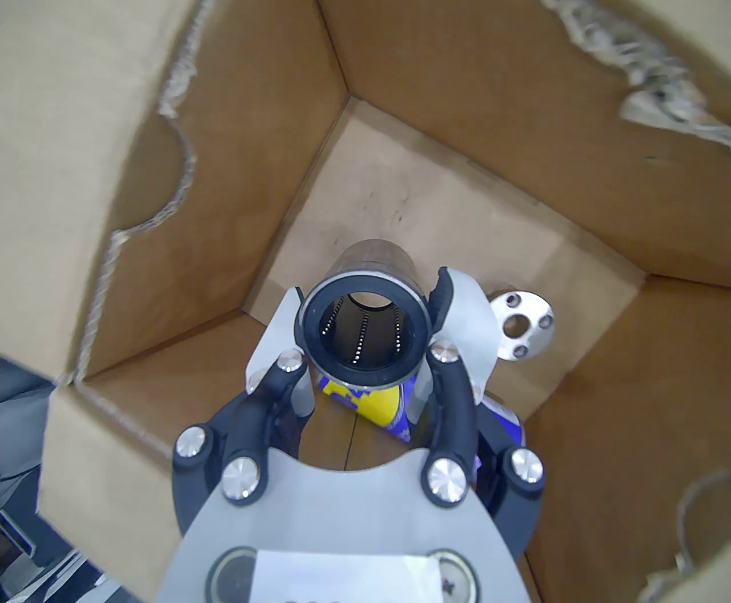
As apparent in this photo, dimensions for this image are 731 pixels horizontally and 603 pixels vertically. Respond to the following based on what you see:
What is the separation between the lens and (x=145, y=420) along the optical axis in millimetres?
129

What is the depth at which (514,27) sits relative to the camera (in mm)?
86

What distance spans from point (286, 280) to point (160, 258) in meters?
0.126

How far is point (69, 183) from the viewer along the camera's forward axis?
95 mm

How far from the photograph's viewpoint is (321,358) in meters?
0.100

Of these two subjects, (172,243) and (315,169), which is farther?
(315,169)

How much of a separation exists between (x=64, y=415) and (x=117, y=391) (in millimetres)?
24

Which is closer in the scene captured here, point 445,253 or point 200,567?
point 200,567

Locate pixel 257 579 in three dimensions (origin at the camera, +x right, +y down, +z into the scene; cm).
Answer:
(-1.6, 4.8, 4.1)

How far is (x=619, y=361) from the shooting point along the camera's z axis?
0.193m

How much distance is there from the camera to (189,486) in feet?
0.209

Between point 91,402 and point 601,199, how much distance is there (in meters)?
0.300

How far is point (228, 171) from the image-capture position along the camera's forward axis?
0.144 metres

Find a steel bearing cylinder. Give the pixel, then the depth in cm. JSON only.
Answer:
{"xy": [365, 320], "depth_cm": 14.4}

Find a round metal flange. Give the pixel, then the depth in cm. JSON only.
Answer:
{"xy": [523, 325], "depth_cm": 21.0}

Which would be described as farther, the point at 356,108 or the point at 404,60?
the point at 356,108

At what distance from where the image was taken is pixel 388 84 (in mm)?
173

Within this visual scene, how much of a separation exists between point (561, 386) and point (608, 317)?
2.81 inches

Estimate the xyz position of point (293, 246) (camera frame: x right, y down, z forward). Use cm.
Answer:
(-5.9, -3.9, 24.9)

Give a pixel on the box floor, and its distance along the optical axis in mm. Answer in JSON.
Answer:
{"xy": [412, 189], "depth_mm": 225}
